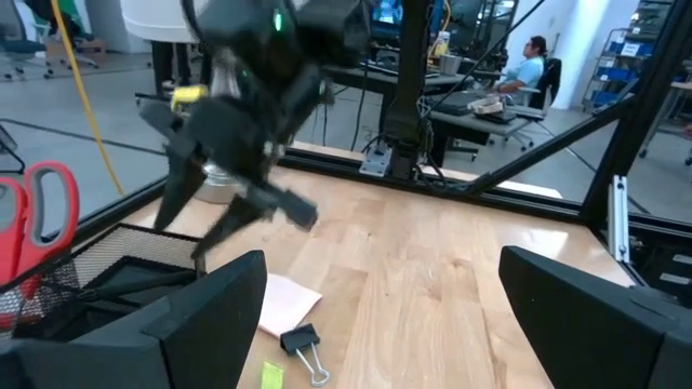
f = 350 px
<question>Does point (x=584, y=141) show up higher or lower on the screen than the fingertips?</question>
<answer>higher</answer>
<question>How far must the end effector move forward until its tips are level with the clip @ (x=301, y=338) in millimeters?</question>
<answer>163 millimeters</answer>
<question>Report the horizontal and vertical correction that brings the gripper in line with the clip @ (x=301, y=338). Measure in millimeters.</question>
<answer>55 millimeters left, 178 millimeters down</answer>
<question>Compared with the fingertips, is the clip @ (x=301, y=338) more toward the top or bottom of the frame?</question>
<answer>bottom</answer>
